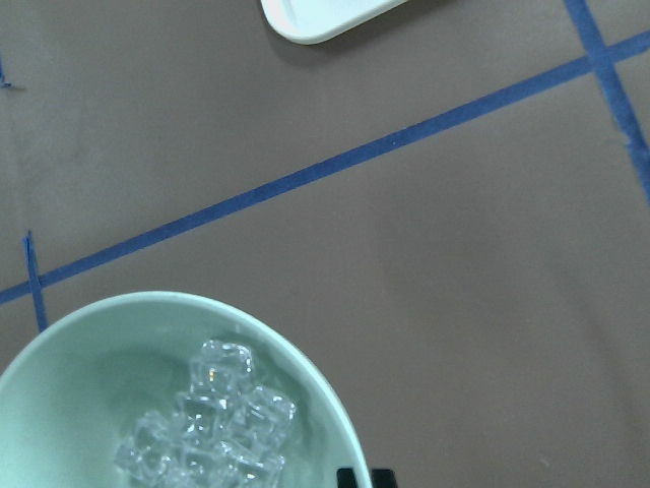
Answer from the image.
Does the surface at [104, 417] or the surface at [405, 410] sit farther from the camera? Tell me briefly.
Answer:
the surface at [405, 410]
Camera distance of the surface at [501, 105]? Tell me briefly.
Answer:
26.4 cm from the camera.
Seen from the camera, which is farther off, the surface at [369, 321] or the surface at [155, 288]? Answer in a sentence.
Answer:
The surface at [155, 288] is further.
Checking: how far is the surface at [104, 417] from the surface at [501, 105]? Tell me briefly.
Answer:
Roughly 25.1 cm.
